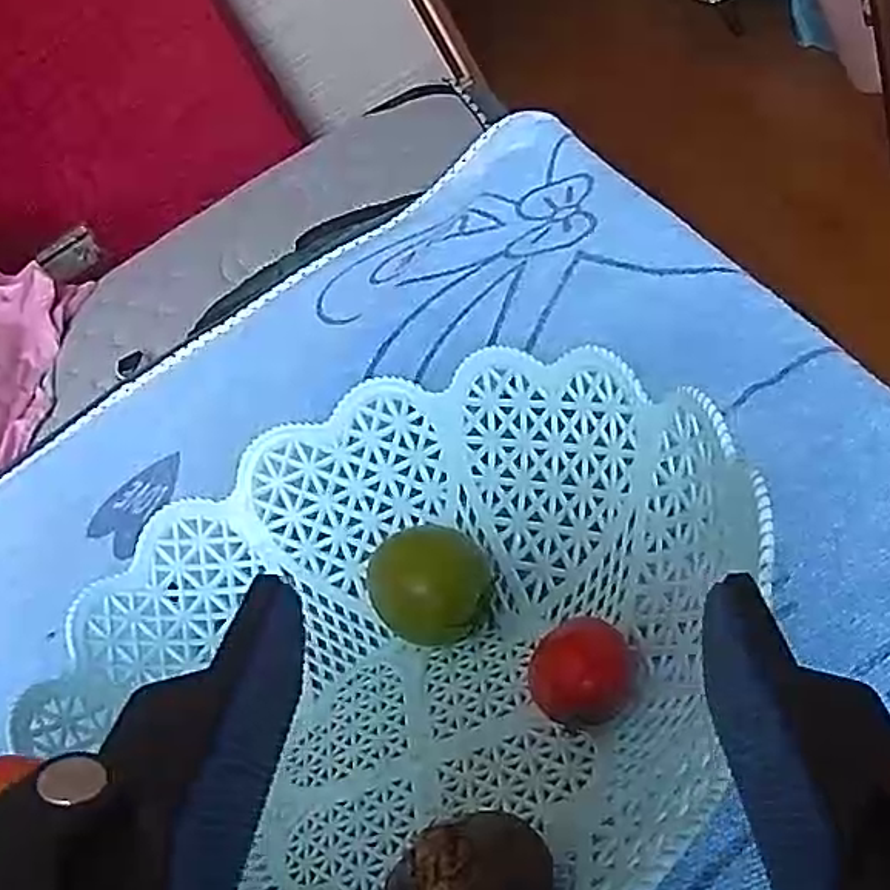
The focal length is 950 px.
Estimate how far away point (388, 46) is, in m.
3.30
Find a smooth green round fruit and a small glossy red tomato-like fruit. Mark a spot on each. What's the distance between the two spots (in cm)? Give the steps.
Smooth green round fruit: pixel (430, 584), depth ≈ 26.1 cm
Small glossy red tomato-like fruit: pixel (584, 672), depth ≈ 21.5 cm
Offset in the image plane ≈ 4.1 cm
Depth offset = 26.1 − 21.5 = 4.6 cm
Total distance = √(offset in the image plane² + depth offset²) = √(4.1² + 4.6²) = 6.2 cm
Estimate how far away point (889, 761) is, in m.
0.07
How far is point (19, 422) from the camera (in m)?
1.69
